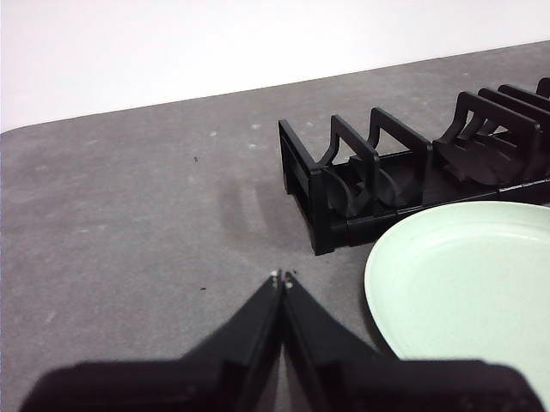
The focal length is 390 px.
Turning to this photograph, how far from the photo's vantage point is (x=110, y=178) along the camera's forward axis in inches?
19.16

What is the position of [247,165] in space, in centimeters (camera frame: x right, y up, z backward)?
(-4.1, 5.1, -47.9)

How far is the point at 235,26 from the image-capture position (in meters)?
0.69

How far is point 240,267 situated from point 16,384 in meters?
0.17

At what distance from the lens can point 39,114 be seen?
0.70 metres

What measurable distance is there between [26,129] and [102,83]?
154 mm

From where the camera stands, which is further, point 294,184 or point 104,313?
point 294,184

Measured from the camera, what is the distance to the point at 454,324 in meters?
0.25

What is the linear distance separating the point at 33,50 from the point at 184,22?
254 millimetres

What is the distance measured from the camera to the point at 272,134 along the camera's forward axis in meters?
0.55

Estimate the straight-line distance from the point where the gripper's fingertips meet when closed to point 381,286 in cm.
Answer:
15.8

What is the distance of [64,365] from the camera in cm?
25.8

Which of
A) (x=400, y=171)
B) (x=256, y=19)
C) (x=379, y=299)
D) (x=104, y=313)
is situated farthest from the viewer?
(x=256, y=19)

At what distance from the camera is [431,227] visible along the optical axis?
12.38 inches

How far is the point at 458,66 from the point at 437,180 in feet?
1.45

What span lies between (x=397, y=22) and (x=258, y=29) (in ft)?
0.88

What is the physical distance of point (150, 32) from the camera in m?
0.67

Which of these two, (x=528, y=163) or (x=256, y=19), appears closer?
(x=528, y=163)

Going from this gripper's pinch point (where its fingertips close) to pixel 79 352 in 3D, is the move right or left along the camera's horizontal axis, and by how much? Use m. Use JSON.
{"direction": "left", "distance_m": 0.136}

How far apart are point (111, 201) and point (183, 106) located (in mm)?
320

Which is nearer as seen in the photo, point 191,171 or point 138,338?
point 138,338

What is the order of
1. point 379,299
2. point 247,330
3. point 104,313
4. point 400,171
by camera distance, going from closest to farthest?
1. point 247,330
2. point 379,299
3. point 104,313
4. point 400,171

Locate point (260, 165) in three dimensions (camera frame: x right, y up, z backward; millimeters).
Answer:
(-25, 51, -475)

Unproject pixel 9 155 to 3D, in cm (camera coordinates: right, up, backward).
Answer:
(-40.6, 7.6, -58.5)

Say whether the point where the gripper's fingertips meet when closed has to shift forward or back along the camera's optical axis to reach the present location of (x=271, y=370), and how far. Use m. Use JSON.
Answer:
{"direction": "back", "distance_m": 0.029}

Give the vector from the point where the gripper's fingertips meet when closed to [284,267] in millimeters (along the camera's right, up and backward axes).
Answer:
(3, -23, -184)

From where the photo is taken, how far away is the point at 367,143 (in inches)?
12.62
